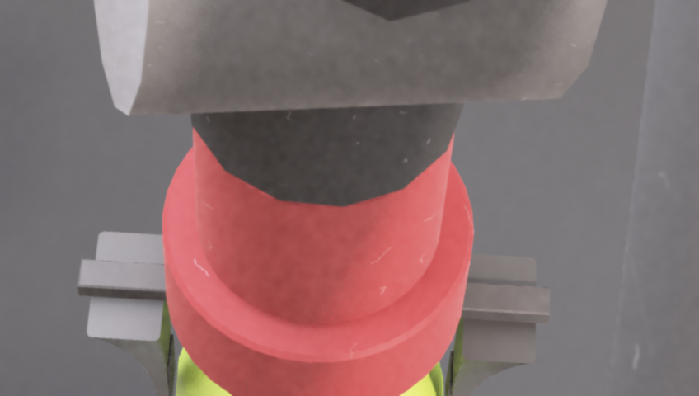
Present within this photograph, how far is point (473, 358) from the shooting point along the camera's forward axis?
62.7 centimetres

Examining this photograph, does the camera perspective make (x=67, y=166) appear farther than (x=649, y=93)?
Yes

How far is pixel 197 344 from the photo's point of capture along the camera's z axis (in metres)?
0.60

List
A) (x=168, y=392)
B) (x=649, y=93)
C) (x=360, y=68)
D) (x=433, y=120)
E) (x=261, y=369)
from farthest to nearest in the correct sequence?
(x=168, y=392) > (x=261, y=369) > (x=433, y=120) > (x=360, y=68) > (x=649, y=93)

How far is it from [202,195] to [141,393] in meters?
0.61

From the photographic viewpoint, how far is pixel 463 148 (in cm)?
98.4

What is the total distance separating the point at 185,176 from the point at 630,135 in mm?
367

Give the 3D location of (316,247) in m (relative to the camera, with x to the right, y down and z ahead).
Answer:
(-0.008, 0.012, 0.548)

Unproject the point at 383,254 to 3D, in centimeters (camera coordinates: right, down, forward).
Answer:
(0.8, 1.4, 55.8)

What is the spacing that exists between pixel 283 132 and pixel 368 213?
0.139ft

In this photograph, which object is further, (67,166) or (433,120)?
(67,166)

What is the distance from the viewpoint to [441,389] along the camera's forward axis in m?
0.69

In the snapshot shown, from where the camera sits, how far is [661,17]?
0.31 m

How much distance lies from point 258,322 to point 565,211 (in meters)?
0.40

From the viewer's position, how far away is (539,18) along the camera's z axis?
0.46 meters

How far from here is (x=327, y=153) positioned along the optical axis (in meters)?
0.51

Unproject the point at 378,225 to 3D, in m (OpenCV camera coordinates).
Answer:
(0.007, 0.007, 0.545)

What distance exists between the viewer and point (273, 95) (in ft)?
1.54

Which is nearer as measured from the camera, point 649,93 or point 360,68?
point 649,93

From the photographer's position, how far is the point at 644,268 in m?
0.32

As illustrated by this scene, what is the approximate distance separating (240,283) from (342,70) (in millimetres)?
126

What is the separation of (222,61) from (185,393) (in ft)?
0.80

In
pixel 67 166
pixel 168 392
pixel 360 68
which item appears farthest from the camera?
pixel 67 166
